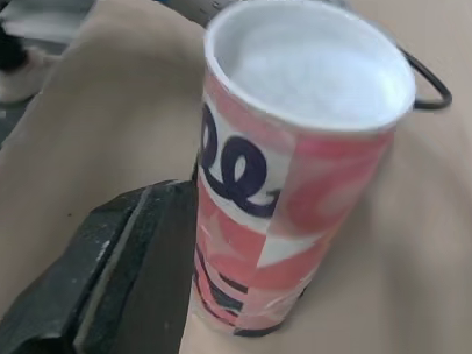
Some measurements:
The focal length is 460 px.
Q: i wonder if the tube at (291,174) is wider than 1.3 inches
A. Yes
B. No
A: A
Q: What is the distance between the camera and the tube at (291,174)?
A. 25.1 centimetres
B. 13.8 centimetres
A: B
